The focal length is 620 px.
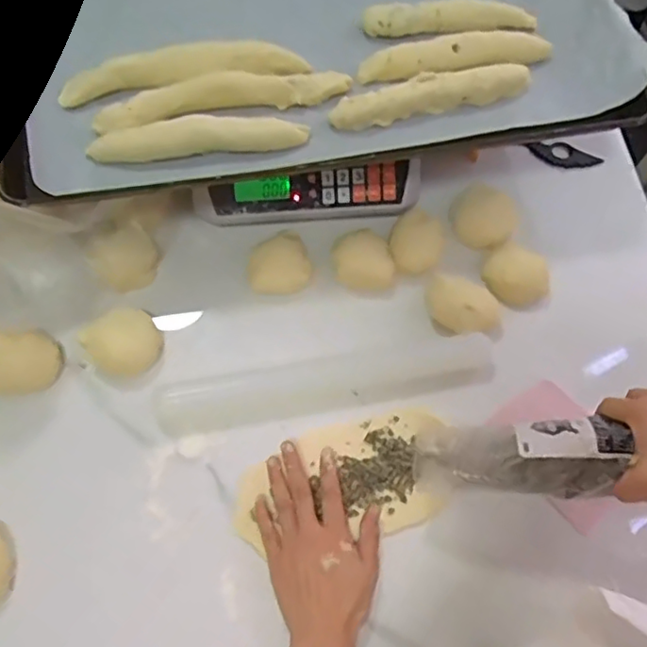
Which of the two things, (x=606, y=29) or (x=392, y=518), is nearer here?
(x=392, y=518)

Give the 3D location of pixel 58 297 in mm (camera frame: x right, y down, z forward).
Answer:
(-256, -25, 600)

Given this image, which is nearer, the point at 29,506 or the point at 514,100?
the point at 29,506

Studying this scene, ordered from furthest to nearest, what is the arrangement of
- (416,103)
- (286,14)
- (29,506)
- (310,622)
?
(286,14)
(416,103)
(29,506)
(310,622)

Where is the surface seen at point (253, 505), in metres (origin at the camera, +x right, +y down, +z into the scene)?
(-0.063, 0.162, 0.554)

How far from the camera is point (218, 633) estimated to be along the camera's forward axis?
0.514 m

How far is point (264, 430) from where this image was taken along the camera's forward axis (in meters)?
0.578

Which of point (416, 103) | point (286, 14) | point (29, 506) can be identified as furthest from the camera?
point (286, 14)

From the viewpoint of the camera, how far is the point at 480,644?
523 millimetres

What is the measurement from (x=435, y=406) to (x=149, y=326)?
280 mm

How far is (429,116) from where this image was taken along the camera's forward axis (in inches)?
23.72

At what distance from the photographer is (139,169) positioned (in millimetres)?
551

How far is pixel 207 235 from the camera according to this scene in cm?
65.2

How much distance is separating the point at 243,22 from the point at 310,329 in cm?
35.7

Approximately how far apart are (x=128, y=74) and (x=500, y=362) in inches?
18.34

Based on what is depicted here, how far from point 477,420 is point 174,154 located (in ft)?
1.225

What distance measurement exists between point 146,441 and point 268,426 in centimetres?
11.1

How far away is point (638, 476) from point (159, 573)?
38.7 cm

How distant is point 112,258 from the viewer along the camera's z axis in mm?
607

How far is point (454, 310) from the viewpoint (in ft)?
2.011

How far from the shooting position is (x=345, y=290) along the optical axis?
62.6 centimetres

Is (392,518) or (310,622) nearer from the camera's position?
(310,622)

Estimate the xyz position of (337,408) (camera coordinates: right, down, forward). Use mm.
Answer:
(13, 81, 591)
